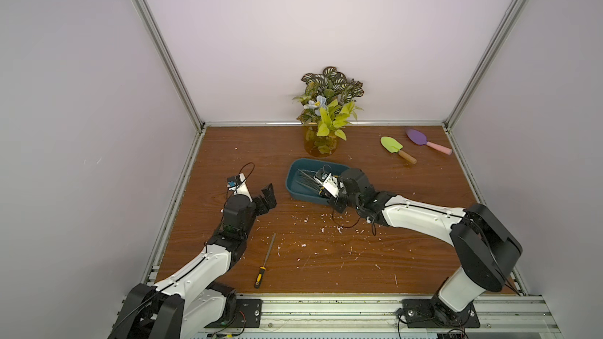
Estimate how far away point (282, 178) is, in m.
0.97
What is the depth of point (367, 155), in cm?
113.0
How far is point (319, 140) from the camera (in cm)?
111.2
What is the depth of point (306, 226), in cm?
92.8
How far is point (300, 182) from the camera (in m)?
1.03
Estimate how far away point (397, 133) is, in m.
1.20
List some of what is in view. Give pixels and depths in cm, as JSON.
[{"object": "amber glass vase", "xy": [320, 147], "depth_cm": 112.2}, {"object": "artificial plant bouquet", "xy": [328, 103], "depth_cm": 98.7}, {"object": "green trowel wooden handle", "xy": [391, 144], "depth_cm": 116.1}]
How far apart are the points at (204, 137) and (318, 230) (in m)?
0.68
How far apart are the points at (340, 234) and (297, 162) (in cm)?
30.7
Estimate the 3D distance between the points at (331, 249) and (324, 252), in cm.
2.7
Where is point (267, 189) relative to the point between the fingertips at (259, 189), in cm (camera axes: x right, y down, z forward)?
4.0, -1.4, -8.8
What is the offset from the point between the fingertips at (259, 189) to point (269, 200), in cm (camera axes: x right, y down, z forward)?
4.7, 1.8, -8.7
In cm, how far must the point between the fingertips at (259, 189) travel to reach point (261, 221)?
13.2
